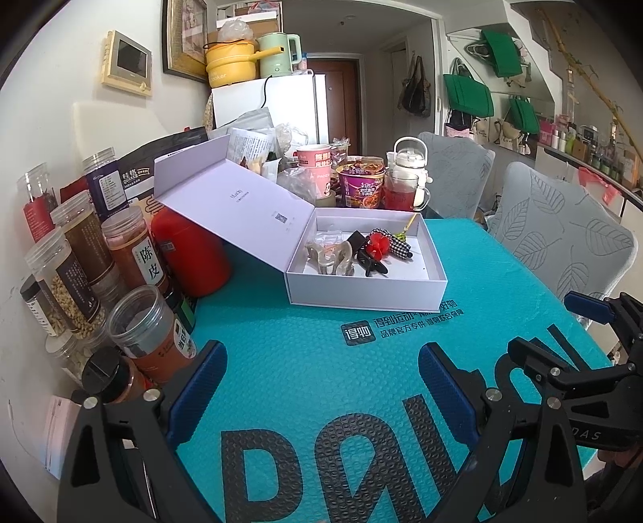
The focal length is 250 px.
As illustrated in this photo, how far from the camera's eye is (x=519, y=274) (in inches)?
14.61

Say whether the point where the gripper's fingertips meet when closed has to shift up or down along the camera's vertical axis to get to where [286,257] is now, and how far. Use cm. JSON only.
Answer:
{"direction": "up", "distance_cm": 5.6}

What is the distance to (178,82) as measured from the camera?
0.599m

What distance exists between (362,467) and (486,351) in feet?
0.709

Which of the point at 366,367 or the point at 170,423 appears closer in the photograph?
the point at 170,423

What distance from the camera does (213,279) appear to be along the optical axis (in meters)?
0.385

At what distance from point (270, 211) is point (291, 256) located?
0.101 meters

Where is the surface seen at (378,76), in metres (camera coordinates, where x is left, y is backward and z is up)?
(-0.799, -2.540, 2.698)

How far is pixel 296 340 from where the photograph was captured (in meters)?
0.310

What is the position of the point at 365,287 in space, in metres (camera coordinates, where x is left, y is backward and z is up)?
(-0.060, -0.324, -0.020)

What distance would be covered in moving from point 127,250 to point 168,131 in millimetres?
597

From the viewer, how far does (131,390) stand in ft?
0.539

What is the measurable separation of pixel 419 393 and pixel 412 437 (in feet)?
0.174

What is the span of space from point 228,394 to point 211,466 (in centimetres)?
9.3

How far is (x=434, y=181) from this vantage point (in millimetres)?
876

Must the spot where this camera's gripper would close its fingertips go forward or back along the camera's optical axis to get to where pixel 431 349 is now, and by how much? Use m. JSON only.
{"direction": "back", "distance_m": 0.030}

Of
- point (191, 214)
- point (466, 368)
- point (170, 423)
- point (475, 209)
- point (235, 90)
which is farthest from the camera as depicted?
point (235, 90)

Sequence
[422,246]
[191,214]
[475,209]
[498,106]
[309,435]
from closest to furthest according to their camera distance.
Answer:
1. [309,435]
2. [191,214]
3. [422,246]
4. [475,209]
5. [498,106]

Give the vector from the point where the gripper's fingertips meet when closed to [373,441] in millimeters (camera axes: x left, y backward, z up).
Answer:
(-52, -68, -131)

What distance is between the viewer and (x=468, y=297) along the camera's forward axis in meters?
0.346

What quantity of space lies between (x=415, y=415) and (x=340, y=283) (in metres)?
0.190

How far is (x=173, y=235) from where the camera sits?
0.316m

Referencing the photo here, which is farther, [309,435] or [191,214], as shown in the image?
[191,214]

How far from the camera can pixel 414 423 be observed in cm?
20.7

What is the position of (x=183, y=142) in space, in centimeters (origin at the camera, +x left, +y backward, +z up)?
(25.4, -36.0, 24.1)

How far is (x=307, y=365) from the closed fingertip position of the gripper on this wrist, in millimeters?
168
